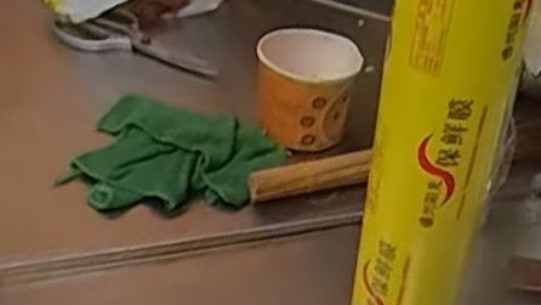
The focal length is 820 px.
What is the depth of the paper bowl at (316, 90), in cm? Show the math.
Endpoints: (309, 28), (309, 153)
Physical span ≈ 13.0 cm
Span in the image = 153 - 28 = 125 px
Distance from the camera = focal length · physical span / span in the image = 820 · 13.0 / 125 = 85.3 cm
